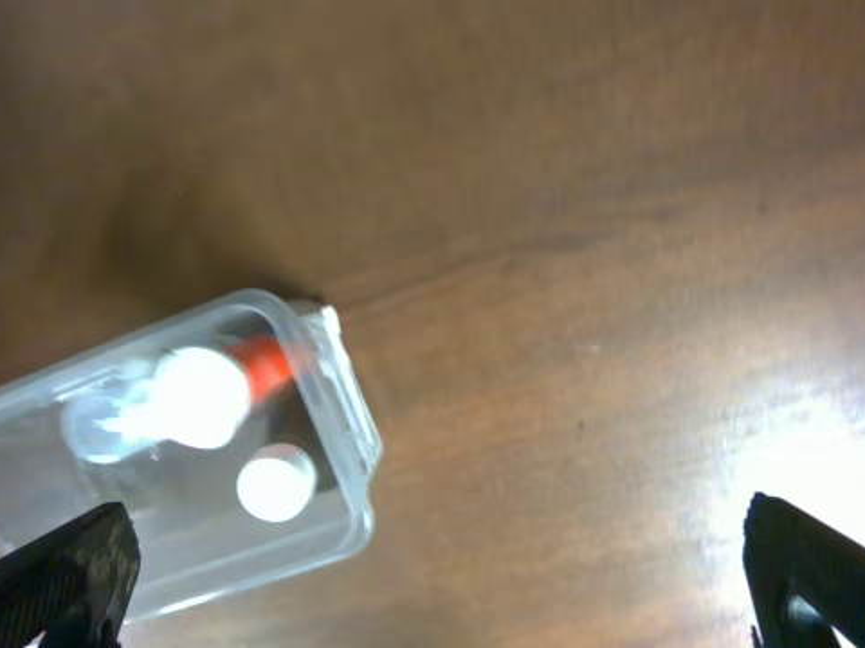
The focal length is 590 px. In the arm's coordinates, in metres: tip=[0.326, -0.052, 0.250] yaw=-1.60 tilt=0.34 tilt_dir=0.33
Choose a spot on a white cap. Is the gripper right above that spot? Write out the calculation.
White cap: at (276, 476)
Where the gripper would land: (474, 334)
Error right in the image ≈ -0.081 m
Error up in the image ≈ -0.049 m
Image right, in the arm's axes = (cos(yaw), sin(yaw)) = (cos(-1.60), sin(-1.60)) = (-0.029, -1.000)
Image up, in the arm's axes = (-sin(yaw), cos(yaw)) = (1.000, -0.029)
Move = error right × image right + error up × image up = -0.081 × (-0.029, -1.000) + (-0.049) × (1.000, -0.029) = (-0.047, 0.082) m
New position = tip + move = (0.326, -0.052) + (-0.047, 0.082) = (0.279, 0.030) m
Distance to move = √((-0.047)² + 0.082²) = 0.095 m
Lined up (within 0.02 m)? 0.095 ≥ 0.02, so no
